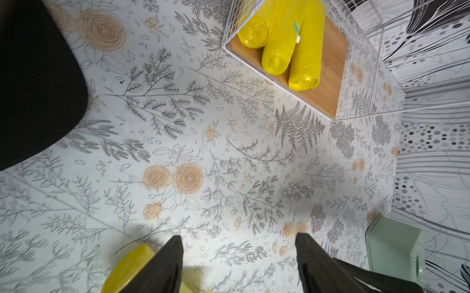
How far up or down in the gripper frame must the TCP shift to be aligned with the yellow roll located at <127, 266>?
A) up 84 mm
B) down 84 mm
B
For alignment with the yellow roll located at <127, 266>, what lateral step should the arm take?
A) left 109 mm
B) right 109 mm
A
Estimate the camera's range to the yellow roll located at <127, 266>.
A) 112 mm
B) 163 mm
B
